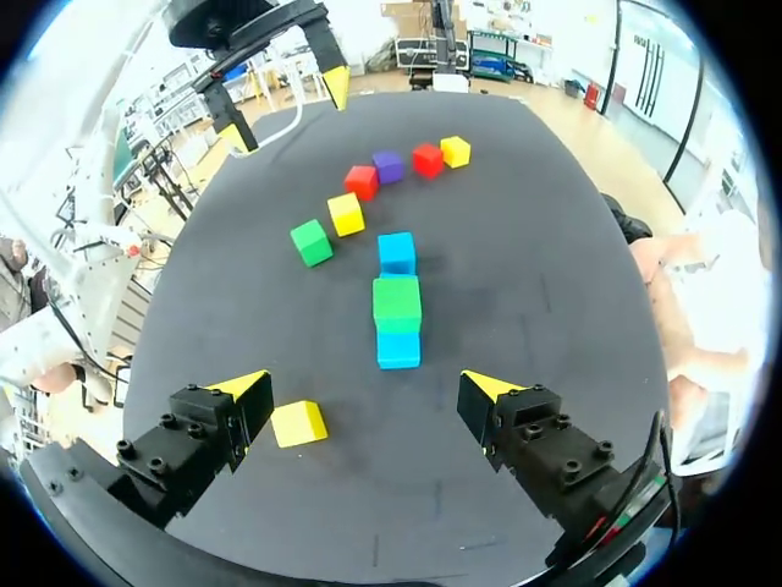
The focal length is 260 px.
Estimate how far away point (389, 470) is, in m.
0.157
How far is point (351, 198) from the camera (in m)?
0.261
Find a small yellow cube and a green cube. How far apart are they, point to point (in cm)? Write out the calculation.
Small yellow cube: pixel (343, 207), depth ~ 25.5 cm
Green cube: pixel (310, 239), depth ~ 23.9 cm
Offset in the image plane ~ 4.6 cm
Depth offset = 25.5 - 23.9 = 1.6 cm
Straight-line distance = sqrt(offset in the image plane**2 + depth offset**2) = sqrt(4.6**2 + 1.6**2) = 4.9 cm
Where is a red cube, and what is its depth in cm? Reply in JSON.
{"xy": [362, 180], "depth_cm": 27.5}
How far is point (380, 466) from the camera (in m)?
0.160
